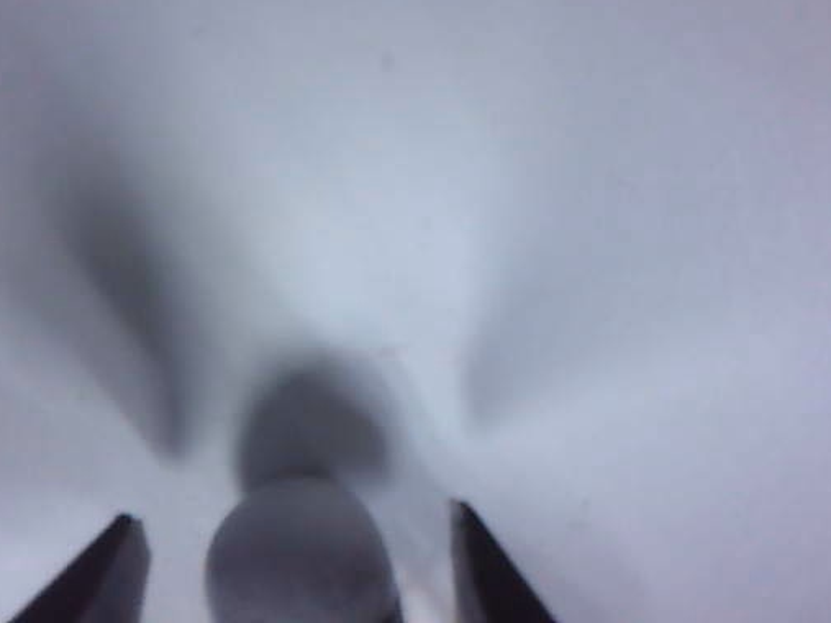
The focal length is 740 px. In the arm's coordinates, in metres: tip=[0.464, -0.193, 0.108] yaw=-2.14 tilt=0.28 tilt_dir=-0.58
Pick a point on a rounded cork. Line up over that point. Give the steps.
Rounded cork: pixel (297, 561)
Spot straight below the gripper: (299, 514)
Gap right in the image ~ 0.000 m
Gap up in the image ~ -0.004 m
Image right, in the arm's axes = (cos(yaw), sin(yaw)) = (cos(-2.14), sin(-2.14)) = (-0.539, -0.842)
Image up, in the arm's axes = (-sin(yaw), cos(yaw)) = (0.842, -0.539)
Move = gap right * image right + gap up * image up = 0.000 * (-0.539, -0.842) + (-0.004) * (0.842, -0.539) = (-0.003, 0.002) m
New position = tip + move = (0.464, -0.193) + (-0.003, 0.002) = (0.461, -0.191) m
Length of the move = sqrt((-0.003)**2 + 0.002**2) = 0.004 m
Lined up before moving (within 0.02 m)? 0.004 < 0.02, so yes
